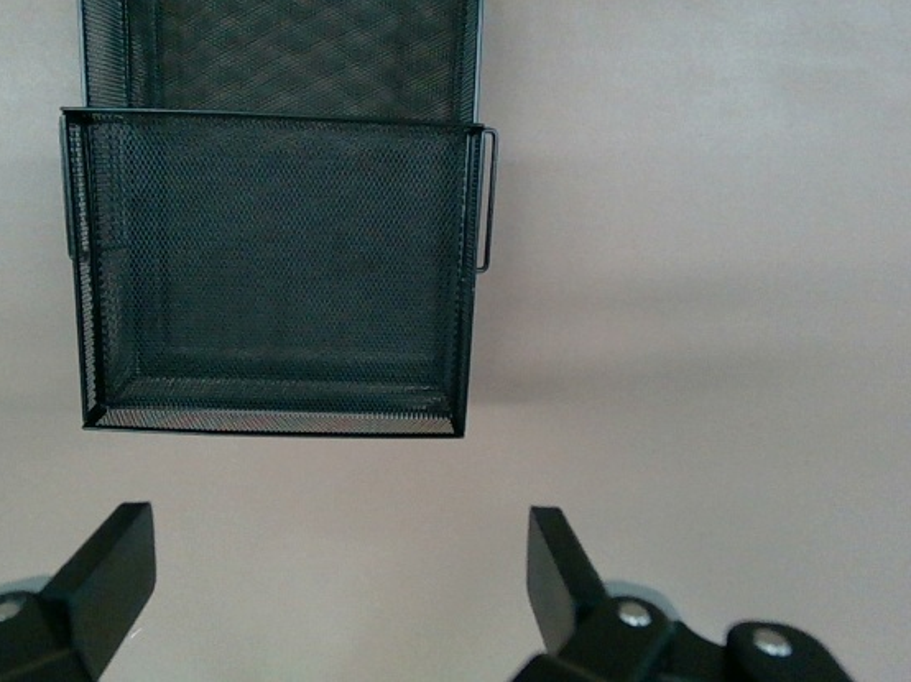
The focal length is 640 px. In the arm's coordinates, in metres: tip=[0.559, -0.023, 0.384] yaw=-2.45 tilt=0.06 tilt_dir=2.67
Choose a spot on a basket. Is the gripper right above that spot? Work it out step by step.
Basket: at (277, 155)
Where the gripper would land: (361, 286)
Error right in the image ≈ -0.066 m
Error up in the image ≈ 0.110 m
Image right, in the arm's axes = (cos(yaw), sin(yaw)) = (cos(-2.45), sin(-2.45)) = (-0.770, -0.638)
Image up, in the arm's axes = (-sin(yaw), cos(yaw)) = (0.638, -0.770)
Move = error right * image right + error up * image up = -0.066 * (-0.770, -0.638) + 0.110 * (0.638, -0.770) = (0.121, -0.043) m
Goal = tip + move = (0.559, -0.023) + (0.121, -0.043) = (0.680, -0.066) m
Length of the move = sqrt(0.121^2 + (-0.043)^2) = 0.128 m
Lined up (within 0.02 m)? 0.128 >= 0.02, so no
